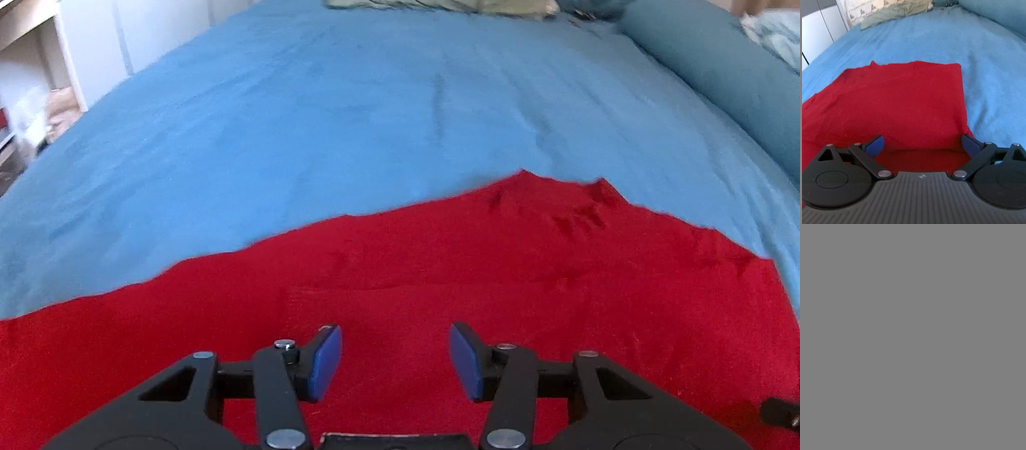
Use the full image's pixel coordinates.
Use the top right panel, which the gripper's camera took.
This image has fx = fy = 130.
The distance from the camera to the blue bed @ <997, 72> is 17 centimetres.
The distance separating point <824, 163> and point <895, 71> is roughly 19 centimetres.
The estimated depth of point <893, 153> from the camera is 13 centimetres.
Measured point to point, point <836, 48> and the blue bed @ <997, 72> are 83 centimetres apart.
In camera coordinates, point <895, 71> has a depth of 21 centimetres.
The camera is separated from point <859, 197> by 4 centimetres.
